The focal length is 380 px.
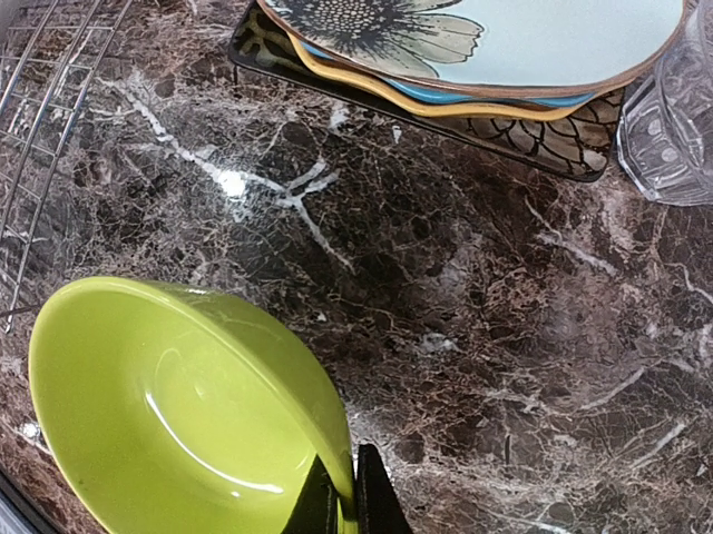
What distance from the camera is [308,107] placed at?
7.24 inches

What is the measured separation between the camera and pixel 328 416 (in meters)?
0.084

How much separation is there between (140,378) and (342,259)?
10.3cm

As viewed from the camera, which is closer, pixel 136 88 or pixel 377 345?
pixel 377 345

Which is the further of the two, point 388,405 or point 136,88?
point 136,88

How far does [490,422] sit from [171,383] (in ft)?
0.473

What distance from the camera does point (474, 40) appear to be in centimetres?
11.5

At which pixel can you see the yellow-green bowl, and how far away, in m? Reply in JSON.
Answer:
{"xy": [168, 413], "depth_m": 0.132}

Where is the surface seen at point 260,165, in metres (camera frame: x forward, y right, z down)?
(0.187, -0.044, -0.052)

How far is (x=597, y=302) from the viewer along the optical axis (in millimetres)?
158

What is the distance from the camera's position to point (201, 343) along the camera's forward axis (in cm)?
12.4

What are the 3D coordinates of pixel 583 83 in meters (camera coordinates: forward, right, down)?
(0.095, 0.075, -0.058)

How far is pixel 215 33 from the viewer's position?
195mm

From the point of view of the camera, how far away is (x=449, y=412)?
169mm

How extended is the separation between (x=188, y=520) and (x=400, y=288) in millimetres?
135

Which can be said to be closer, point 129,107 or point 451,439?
point 451,439

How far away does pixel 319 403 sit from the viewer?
8.3 centimetres

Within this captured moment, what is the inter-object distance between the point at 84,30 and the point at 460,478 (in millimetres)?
408
